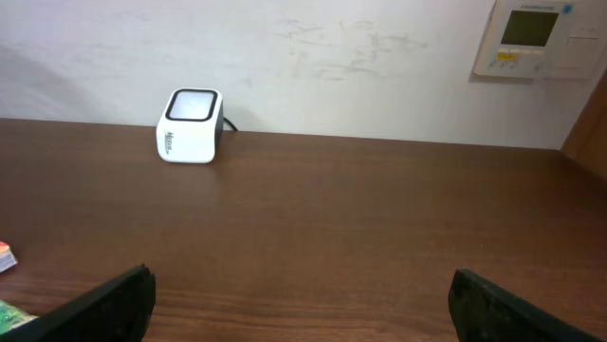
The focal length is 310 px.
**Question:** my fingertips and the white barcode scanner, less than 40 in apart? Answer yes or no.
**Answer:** Yes

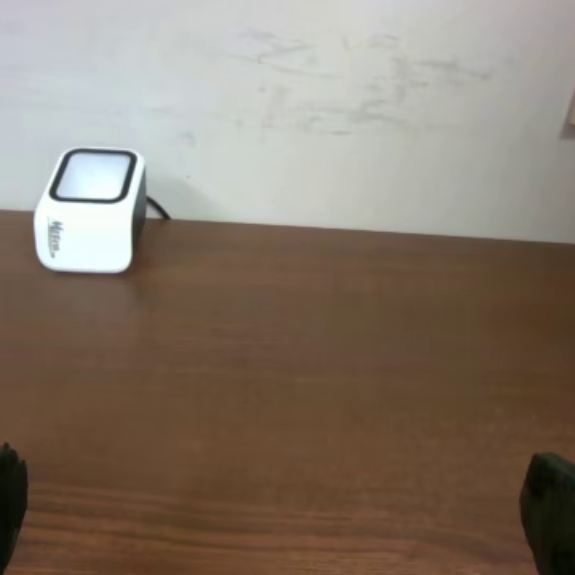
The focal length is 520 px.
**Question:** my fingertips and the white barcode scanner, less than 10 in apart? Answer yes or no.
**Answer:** No

